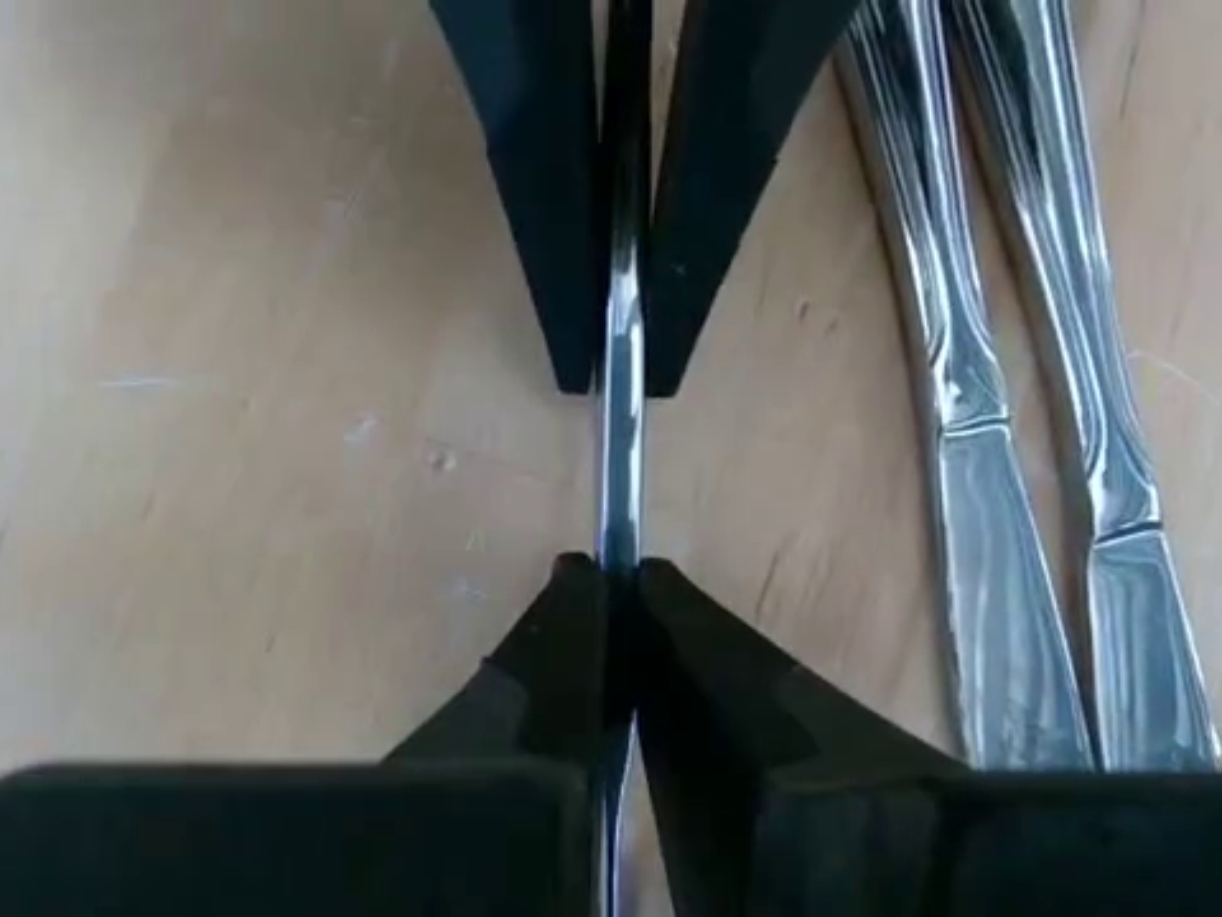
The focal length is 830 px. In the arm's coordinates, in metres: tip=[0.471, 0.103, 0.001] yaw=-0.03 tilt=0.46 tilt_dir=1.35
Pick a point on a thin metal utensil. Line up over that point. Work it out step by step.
Thin metal utensil: at (1162, 717)
Going straight down, the gripper lands at: (612, 588)
Offset right in the image ~ 0.087 m
Offset up in the image ~ -0.020 m
Image right, in the arm's axes = (cos(yaw), sin(yaw)) = (cos(-0.03), sin(-0.03)) = (1.000, -0.030)
Image up, in the arm's axes = (-sin(yaw), cos(yaw)) = (0.030, 1.000)
Move = offset right * image right + offset up * image up = 0.087 * (1.000, -0.030) + (-0.020) * (0.030, 1.000) = (0.086, -0.023) m
Goal = tip + move = (0.471, 0.103) + (0.086, -0.023) = (0.557, 0.080) m
Distance to move = sqrt(0.086**2 + (-0.023)**2) = 0.089 m
Already lined up (within 0.02 m)? 0.089 >= 0.02, so no
